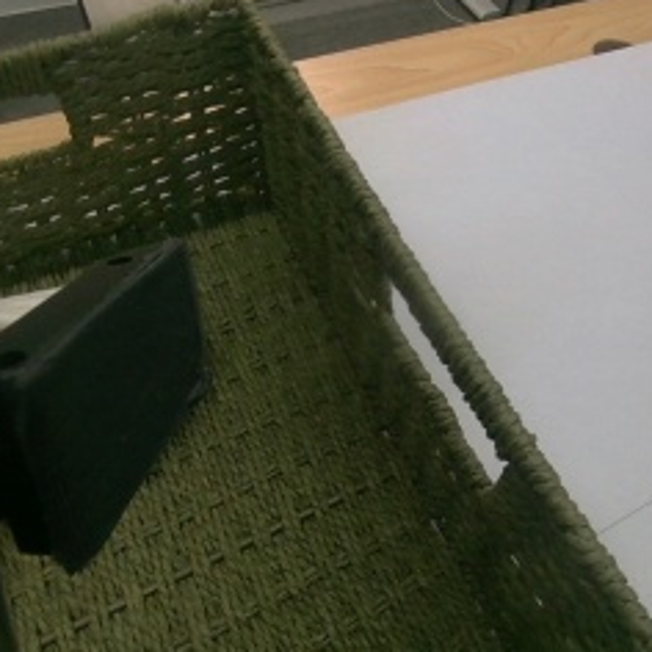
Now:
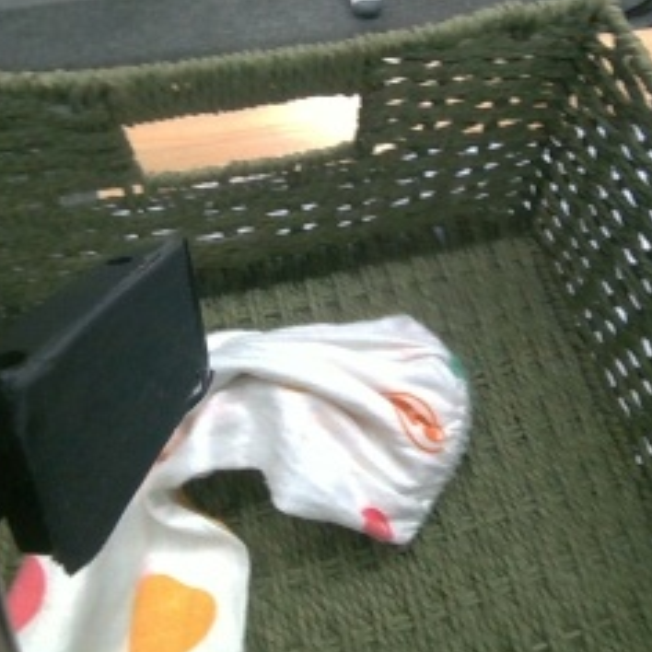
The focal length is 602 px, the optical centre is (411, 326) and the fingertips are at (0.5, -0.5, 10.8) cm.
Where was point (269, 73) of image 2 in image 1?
out of view
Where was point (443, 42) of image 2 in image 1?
[110, 42]
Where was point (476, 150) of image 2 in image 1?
[194, 136]
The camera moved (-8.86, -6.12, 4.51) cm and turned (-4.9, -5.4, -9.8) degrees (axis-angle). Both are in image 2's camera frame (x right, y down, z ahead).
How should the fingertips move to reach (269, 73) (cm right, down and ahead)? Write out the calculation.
In image 1: out of view, so can't triangulate
Depth by eye: about 18.8 cm
Right of the camera = (x - centre x) * depth / focal length = (269 - 411) * 18.8 / 602 = -4.4 cm
Down from the camera = (y - centre y) * depth / focal length = (73 - 326) * 18.8 / 602 = -7.9 cm
Offset = (right, down, depth) - fingertips = (-4.4, -7.9, 18.8) - (0.5, -0.5, 10.8) = (-4.9, -7.4, 8.0) cm
If I closed now, would that point be between the fingertips? no
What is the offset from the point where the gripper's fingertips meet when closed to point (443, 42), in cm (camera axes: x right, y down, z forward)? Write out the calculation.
In image 1: (110, 42)
Lens distortion: small
With the camera's turn undone = (110, 42) rotated by (4.9, 5.4, 9.8) degrees = (222, -55)
Shift in x = 222 - 443 = -221 px
Pixels from centre = 222 - 411 = -189 px
Depth = (focal length * move right - pixels from centre * move ahead) / shift = (602 * (-8.86) - (-189) * 4.51) / (-221) = (-5333.72 - (-852.39)) / (-221) = -4481.33 / (-221) = 20.3 cm
Right of the camera = (x - centre x) * depth / focal length = (443 - 411) * 20.3 / 602 = 1.1 cm
Down from the camera = (y - centre y) * depth / focal length = (42 - 326) * 20.3 / 602 = -9.6 cm
Offset = (right, down, depth) - fingertips = (1.1, -9.6, 20.3) - (0.5, -0.5, 10.8) = (0.6, -9.1, 9.5) cm
If I closed now, would that point be between the fingertips? no
